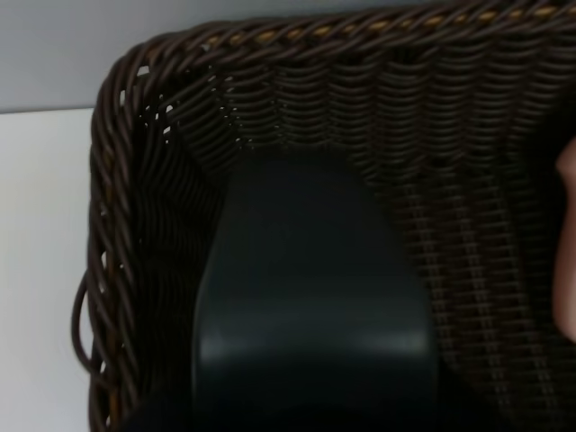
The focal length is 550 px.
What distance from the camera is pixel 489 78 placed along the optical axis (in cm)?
24.7

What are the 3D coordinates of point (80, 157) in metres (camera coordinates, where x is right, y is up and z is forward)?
(-0.119, 0.033, 0.317)

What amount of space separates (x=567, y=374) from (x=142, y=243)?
21.6cm

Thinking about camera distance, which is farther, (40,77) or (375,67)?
(40,77)

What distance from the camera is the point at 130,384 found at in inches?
7.62

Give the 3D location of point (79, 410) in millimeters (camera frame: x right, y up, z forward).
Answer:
(-106, -101, 282)

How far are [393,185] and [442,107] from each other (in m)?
0.05

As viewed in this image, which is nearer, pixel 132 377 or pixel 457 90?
pixel 132 377

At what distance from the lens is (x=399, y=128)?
10.91 inches

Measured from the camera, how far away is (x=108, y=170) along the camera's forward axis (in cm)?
21.1

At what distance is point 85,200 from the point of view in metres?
0.31

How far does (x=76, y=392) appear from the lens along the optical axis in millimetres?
284

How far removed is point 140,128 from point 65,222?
109 millimetres

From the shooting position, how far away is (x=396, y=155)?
0.962 ft

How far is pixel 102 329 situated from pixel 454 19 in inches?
6.99

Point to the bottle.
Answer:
(568,256)

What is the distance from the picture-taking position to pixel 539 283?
0.939 feet
